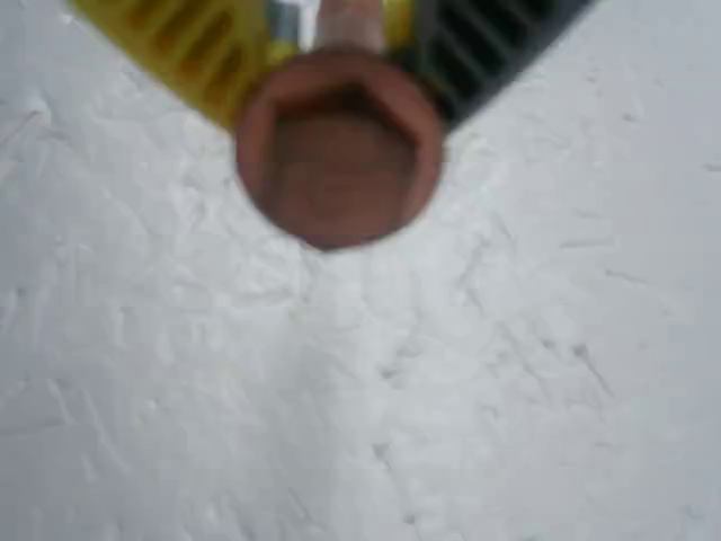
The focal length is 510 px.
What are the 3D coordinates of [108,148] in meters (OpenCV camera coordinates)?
(-0.095, -0.046, 0.205)

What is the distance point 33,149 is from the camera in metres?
0.208

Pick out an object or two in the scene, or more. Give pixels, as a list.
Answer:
- bolt [338, 152]

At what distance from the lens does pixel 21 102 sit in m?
0.203

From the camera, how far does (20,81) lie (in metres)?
0.200

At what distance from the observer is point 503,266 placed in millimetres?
202

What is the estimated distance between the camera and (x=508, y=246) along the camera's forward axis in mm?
200

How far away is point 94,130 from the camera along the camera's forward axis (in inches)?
8.00

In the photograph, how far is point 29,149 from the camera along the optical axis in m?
0.208

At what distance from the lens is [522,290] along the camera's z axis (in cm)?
20.5
